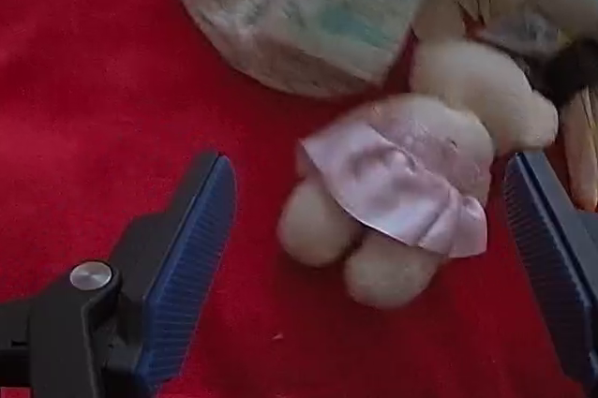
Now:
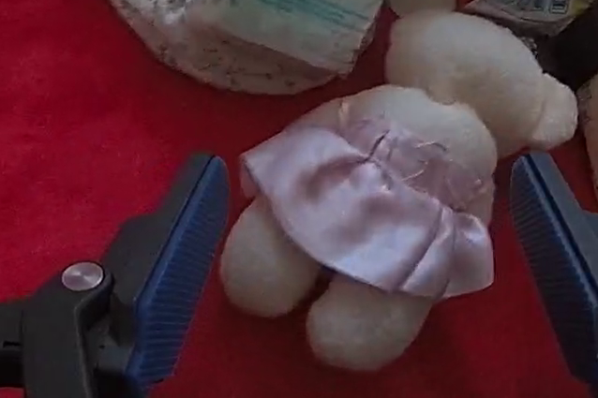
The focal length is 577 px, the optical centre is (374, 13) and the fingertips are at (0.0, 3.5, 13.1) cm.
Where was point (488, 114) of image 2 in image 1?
[489, 121]
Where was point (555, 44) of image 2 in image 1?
[544, 69]
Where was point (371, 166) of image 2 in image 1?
[400, 153]
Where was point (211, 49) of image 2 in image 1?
[274, 59]
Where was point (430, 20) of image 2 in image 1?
[447, 46]
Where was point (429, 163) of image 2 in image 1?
[443, 154]
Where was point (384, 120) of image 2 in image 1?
[410, 119]
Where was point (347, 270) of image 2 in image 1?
[379, 228]
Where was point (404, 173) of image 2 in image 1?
[424, 160]
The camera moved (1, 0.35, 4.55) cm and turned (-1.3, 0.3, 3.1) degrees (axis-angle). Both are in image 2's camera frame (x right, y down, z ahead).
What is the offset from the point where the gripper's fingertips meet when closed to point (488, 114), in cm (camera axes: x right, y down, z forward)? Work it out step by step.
Same point in image 1: (489, 121)
Lens distortion: small
With the camera's turn undone = (489, 121) rotated by (1.3, -0.3, -3.1) degrees = (491, 101)
Shift in y = 101 - 114 = -13 px
Pixels from centre = 101 - 13 = 88 px
Depth = (focal length * move down - pixels from centre * move ahead) / shift = (577 * 0.35 - 88 * 4.55) / (-13) = (201.95 - 400.4) / (-13) = -198.45 / (-13) = 15.3 cm
Right of the camera = (x - centre x) * depth / focal length = (488 - 374) * 15.3 / 577 = 3.0 cm
Down from the camera = (y - centre y) * depth / focal length = (114 - 13) * 15.3 / 577 = 2.7 cm
From the fingertips = (right, down, depth) - fingertips = (3.0, 2.7, 15.3) - (0.0, 3.5, 13.1) = (3.0, -0.8, 2.2) cm
Would closing now pinch that exact spot? no
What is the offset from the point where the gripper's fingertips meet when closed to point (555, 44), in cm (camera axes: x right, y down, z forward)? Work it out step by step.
Same point in image 1: (544, 69)
Lens distortion: too large to triangulate
Estimated depth ~ 18.4 cm
Right of the camera ~ 6.0 cm
Down from the camera ~ 1.0 cm
From the fingertips = (right, down, depth) - fingertips = (6.0, 1.0, 18.4) - (0.0, 3.5, 13.1) = (6.0, -2.5, 5.3) cm
Would closing now pinch that exact spot? no
